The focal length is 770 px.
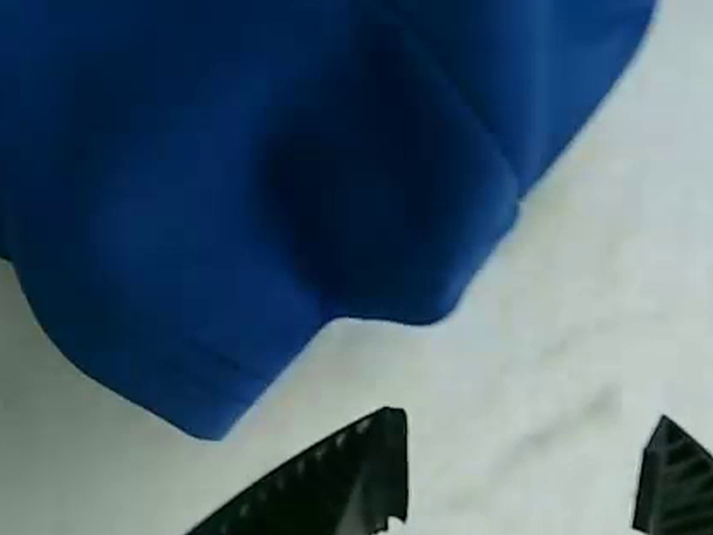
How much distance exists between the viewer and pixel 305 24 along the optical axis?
171mm

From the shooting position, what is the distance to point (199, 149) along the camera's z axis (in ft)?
0.560

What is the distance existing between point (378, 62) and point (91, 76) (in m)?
0.060

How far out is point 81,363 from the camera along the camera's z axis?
0.169 meters

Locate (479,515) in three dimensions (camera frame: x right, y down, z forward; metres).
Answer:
(0.028, 0.056, 0.170)

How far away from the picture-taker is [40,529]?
0.559ft

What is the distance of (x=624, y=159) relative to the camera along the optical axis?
0.550 ft

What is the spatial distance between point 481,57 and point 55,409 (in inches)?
4.58

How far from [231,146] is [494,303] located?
0.066m

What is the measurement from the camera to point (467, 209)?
0.166 m

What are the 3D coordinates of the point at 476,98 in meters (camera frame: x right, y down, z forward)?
(0.026, -0.036, 0.166)

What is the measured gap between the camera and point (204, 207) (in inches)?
6.70

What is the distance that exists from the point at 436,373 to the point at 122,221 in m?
0.073

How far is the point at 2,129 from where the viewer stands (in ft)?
0.565

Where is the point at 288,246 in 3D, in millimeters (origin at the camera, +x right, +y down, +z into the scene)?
(-15, -4, 172)

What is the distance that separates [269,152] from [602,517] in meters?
0.111

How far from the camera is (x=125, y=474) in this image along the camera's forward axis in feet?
0.557
